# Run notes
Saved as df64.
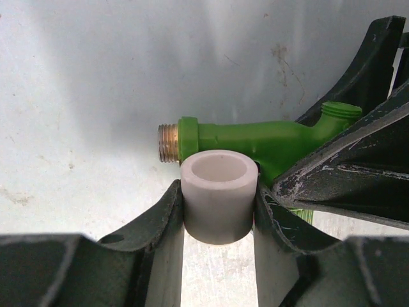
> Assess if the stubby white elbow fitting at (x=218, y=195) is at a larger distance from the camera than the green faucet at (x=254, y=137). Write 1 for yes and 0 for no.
0
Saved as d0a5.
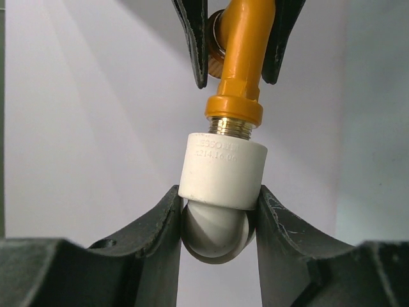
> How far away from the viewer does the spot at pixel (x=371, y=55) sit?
0.560 m.
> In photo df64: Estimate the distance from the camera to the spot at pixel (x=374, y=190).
0.125 m.
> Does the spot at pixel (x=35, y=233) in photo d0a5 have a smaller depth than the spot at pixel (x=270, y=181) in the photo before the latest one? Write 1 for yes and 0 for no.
0
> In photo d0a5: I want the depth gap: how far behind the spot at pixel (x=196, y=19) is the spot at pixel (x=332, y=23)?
0.575 m.
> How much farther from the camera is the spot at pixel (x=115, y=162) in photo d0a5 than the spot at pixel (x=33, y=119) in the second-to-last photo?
0.642 m.
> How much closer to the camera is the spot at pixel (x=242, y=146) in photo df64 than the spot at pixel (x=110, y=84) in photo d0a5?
0.631 m.
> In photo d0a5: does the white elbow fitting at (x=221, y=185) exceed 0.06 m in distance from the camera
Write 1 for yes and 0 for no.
1
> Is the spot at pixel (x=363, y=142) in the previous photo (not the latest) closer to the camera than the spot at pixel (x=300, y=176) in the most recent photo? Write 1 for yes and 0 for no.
1
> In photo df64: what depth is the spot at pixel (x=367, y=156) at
0.120 m.
